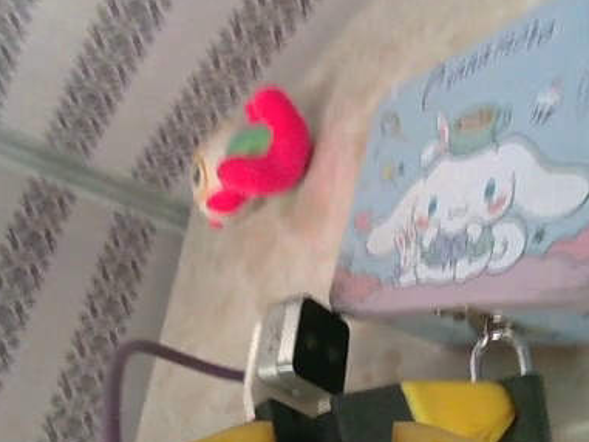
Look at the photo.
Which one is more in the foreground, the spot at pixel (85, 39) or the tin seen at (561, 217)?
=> The tin seen at (561, 217).
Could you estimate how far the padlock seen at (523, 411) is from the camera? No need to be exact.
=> 222 mm.
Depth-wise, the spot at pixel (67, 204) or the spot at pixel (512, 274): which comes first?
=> The spot at pixel (512, 274).
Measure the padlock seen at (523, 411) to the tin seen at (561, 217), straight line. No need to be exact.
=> 77 mm.
